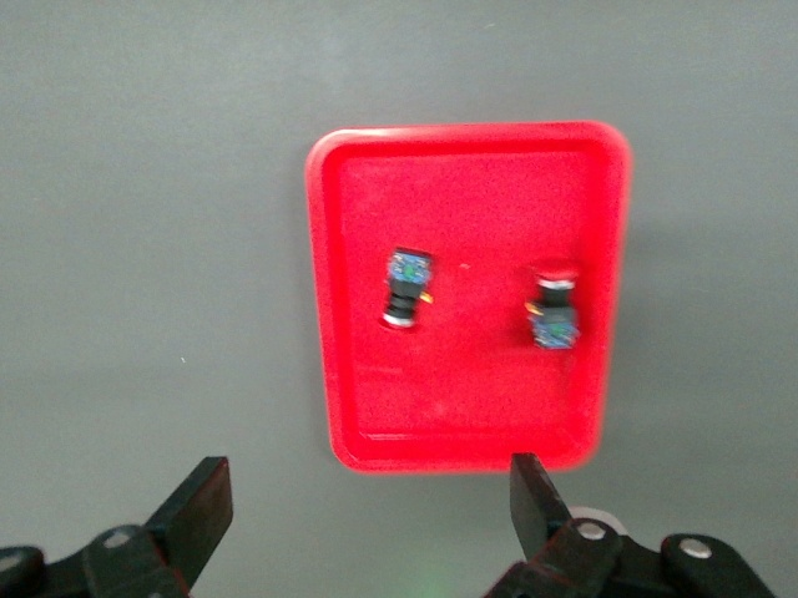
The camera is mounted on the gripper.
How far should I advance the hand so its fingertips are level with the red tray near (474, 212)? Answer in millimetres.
Approximately 284 millimetres.
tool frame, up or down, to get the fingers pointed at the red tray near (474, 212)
Up.
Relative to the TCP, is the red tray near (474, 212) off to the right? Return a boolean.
True
